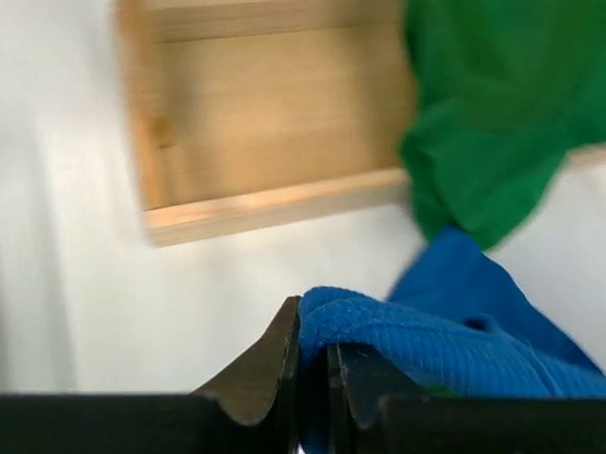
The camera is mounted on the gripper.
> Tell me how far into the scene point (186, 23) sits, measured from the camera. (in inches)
20.4 inches, roughly.
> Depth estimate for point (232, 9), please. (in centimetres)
Close to 51.9 centimetres.
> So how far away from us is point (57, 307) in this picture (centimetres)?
Roughly 42.2 centimetres.
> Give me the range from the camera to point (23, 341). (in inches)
I'd say 16.1 inches.
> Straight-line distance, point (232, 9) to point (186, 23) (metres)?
~0.049 metres
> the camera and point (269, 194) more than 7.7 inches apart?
yes
